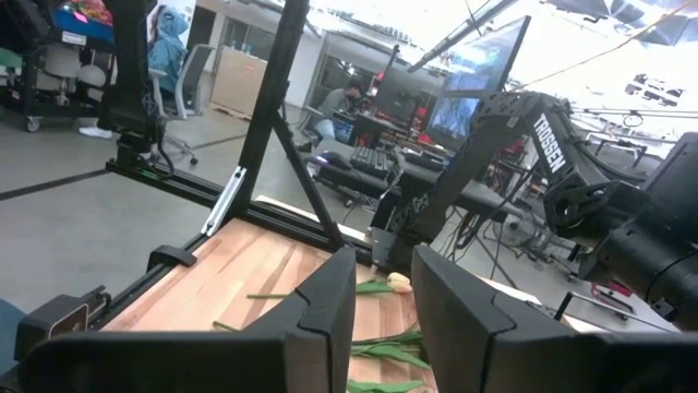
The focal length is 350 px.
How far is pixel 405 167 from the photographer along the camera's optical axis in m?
1.255

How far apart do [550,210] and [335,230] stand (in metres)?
0.445

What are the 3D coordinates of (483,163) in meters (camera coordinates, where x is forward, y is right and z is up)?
(0.590, 0.222, 0.059)

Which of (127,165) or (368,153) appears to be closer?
(127,165)

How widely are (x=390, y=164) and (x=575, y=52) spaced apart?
406.7cm

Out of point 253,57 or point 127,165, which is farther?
point 253,57

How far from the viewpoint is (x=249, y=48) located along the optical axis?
4.886 m

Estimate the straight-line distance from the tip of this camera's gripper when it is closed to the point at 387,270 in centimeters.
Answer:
62.9

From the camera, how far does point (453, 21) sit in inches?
171.69

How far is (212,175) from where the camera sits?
3101 millimetres

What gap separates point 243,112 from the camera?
16.877ft

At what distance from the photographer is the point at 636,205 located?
304 mm

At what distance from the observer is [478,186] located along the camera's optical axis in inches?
58.77

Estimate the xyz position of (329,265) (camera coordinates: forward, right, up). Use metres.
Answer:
(0.090, -0.005, -0.017)

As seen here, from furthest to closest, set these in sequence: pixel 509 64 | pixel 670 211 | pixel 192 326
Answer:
1. pixel 509 64
2. pixel 192 326
3. pixel 670 211

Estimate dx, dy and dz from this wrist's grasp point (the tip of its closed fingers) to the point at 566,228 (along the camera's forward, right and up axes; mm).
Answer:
(236, 202, -11)

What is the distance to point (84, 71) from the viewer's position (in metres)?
3.099

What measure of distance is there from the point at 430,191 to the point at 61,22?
3.425 m

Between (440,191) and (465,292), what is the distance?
590 millimetres

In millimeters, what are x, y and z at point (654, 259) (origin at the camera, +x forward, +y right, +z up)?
(272, 237, -47)

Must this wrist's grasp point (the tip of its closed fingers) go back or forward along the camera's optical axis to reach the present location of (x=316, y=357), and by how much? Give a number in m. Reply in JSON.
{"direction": "back", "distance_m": 0.061}

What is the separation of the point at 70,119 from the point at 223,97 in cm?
212.9

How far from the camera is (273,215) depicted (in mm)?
776

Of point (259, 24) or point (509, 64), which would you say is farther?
point (259, 24)

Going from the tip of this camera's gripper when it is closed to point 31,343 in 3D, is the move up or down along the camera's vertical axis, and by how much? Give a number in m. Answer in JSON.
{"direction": "down", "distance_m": 0.102}

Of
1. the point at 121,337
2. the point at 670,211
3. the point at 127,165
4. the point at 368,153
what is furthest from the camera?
the point at 368,153

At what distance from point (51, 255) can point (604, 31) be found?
537.5cm
